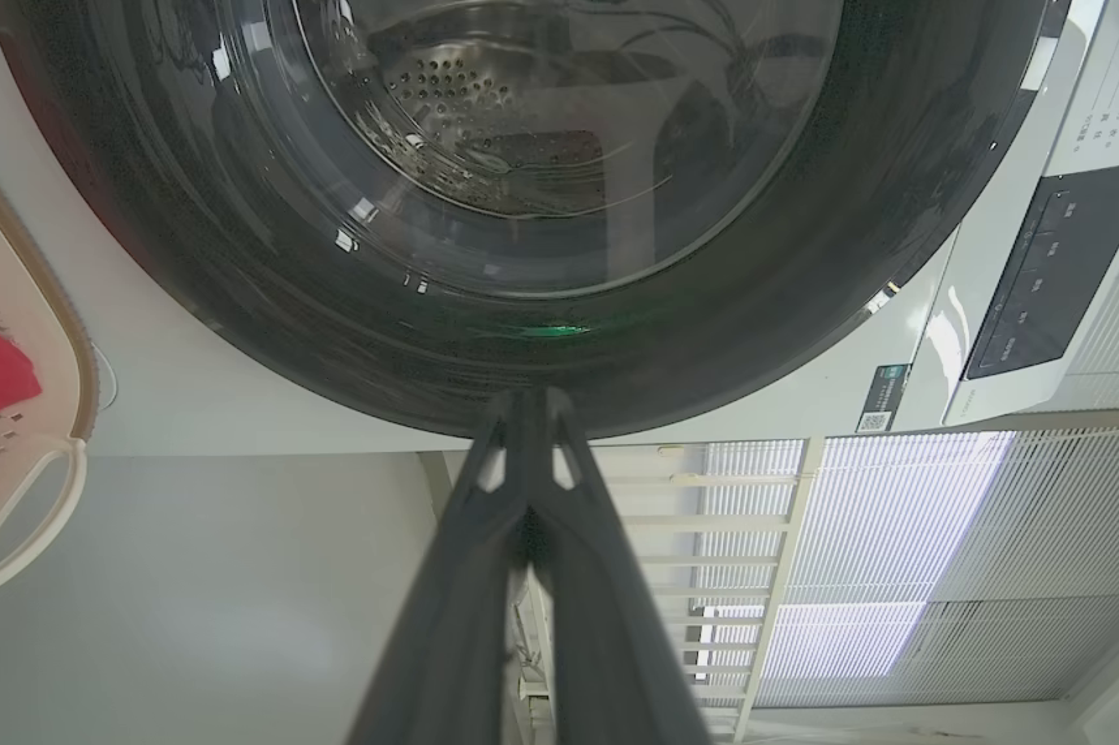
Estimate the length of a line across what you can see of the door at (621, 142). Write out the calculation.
Actual size: about 48.0 cm
Edge pixels: (48, 142), (995, 142)
Apparent size = 995 - 48 = 947 px
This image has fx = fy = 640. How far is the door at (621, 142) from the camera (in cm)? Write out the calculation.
Depth = focal length * actual size / apparent size = 640 * 48.0 / 947 = 32.4 cm
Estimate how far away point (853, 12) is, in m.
0.293
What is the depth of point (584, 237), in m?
0.390
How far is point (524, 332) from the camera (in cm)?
39.5
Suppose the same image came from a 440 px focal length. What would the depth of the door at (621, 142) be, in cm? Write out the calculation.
Depth = focal length * actual size / apparent size = 440 * 48.0 / 947 = 22.3 cm
